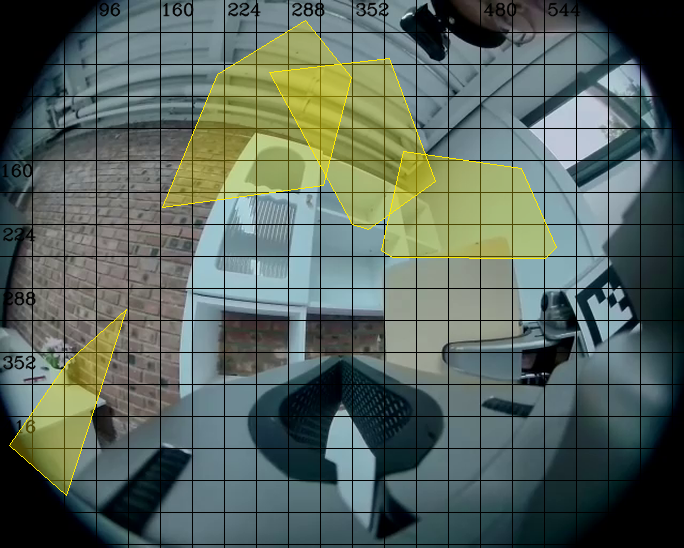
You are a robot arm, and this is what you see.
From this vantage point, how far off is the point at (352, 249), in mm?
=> 796 millimeters
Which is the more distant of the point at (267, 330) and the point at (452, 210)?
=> The point at (452, 210)
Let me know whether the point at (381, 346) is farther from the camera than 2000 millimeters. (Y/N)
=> N
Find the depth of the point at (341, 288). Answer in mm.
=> 753 millimeters
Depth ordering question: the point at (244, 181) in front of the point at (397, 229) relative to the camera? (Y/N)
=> Y
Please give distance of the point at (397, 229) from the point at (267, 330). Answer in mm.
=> 728 millimeters
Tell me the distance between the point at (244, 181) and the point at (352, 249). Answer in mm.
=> 545 millimeters
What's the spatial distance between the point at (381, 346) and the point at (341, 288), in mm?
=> 416 millimeters
